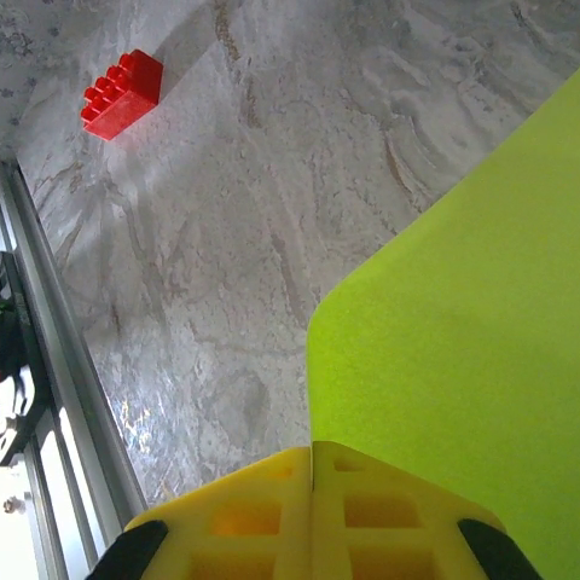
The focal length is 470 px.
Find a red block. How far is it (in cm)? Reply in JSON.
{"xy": [121, 96], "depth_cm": 29.1}
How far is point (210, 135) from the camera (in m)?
0.248
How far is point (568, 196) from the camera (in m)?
0.117
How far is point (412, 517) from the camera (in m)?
0.069
